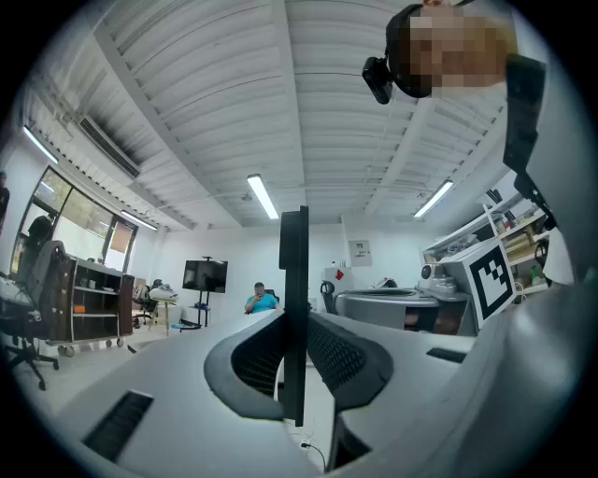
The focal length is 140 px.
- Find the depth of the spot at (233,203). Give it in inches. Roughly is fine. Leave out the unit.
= 120
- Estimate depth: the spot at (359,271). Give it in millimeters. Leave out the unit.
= 2796
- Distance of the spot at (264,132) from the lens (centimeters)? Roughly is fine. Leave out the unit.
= 156
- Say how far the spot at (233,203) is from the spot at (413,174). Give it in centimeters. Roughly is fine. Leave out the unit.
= 383
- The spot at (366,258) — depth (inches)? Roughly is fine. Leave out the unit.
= 114
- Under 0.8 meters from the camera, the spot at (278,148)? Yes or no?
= No
